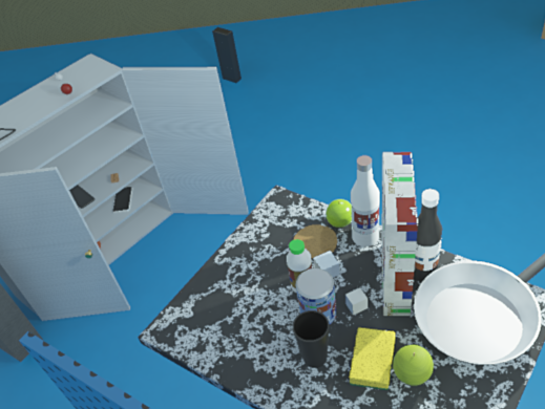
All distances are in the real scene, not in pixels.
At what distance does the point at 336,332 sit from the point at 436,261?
0.25m

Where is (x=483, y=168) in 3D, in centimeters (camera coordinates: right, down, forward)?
(99.6, -17.2, 278.1)

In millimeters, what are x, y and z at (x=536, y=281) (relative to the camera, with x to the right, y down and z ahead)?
(1044, 305, 2300)

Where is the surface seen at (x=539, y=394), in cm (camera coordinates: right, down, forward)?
(91.6, 65.4, 197.7)

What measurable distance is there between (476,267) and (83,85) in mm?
1599

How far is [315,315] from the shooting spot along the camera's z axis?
1.11 meters

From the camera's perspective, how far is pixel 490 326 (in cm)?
115.1

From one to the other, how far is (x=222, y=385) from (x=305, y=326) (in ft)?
0.65

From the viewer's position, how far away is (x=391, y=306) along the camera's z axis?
3.875ft

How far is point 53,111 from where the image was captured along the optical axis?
2.14 m

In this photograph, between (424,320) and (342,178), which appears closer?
(424,320)

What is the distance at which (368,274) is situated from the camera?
1286 millimetres

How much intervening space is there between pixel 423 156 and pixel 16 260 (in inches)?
72.12

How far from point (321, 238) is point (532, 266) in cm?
45.8

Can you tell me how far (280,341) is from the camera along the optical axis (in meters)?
1.20

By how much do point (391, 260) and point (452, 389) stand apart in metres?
0.27

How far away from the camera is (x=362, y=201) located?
1.24m

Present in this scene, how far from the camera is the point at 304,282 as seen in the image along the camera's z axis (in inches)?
45.49

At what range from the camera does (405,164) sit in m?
1.11
